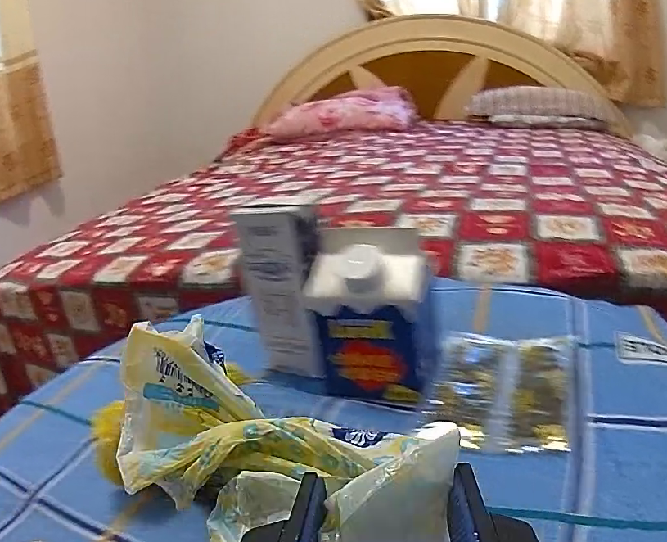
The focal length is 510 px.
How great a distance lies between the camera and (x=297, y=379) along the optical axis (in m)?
0.366

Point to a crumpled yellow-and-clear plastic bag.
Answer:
(257, 443)

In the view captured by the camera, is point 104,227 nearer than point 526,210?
No

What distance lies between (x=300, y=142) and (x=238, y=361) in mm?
1836

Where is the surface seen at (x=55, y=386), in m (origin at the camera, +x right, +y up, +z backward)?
(-0.254, -0.093, -0.400)

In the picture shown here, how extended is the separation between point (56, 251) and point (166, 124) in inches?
81.90

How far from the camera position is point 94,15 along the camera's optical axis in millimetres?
2234

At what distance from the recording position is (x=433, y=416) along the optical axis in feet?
0.986

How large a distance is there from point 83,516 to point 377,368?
0.707 ft

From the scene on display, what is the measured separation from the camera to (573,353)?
1.072 feet

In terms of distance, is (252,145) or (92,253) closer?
(92,253)

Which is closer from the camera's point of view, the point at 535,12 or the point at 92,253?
the point at 92,253

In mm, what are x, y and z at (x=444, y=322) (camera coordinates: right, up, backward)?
(89, -41, -399)

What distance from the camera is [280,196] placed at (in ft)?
3.560

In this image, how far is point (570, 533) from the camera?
0.195 meters

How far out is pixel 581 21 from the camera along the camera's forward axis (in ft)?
6.602

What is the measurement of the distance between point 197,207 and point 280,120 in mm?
1178

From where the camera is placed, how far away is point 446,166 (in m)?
1.168
